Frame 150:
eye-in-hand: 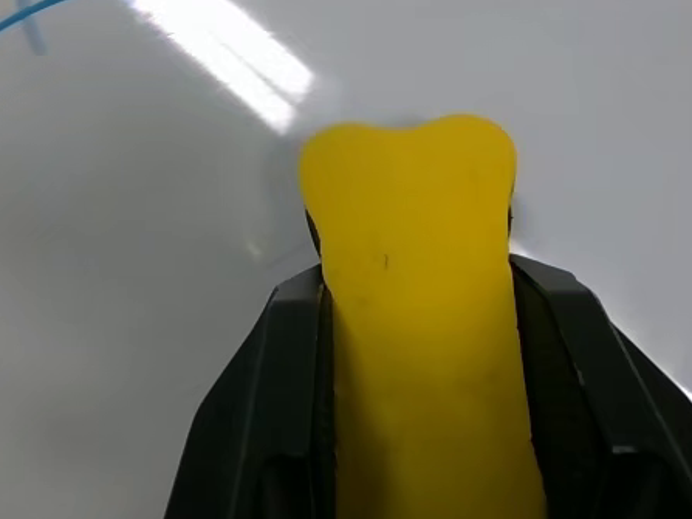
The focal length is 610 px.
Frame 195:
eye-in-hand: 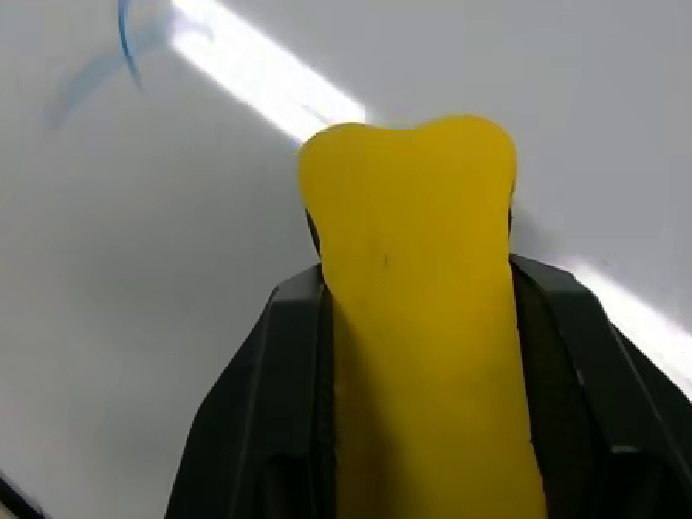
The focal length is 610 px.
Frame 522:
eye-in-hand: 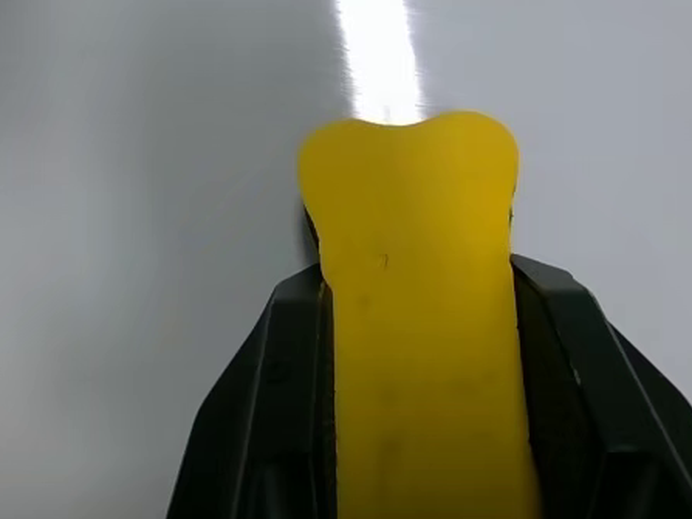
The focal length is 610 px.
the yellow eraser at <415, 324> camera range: 83mm
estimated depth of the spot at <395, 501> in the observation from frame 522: 79mm
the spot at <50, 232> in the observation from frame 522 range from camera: 116mm
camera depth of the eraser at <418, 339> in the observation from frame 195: 86mm
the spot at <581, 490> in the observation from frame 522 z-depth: 65mm
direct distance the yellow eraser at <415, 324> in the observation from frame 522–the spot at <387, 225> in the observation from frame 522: 15mm
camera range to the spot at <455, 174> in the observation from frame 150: 94mm
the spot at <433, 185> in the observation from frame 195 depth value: 94mm
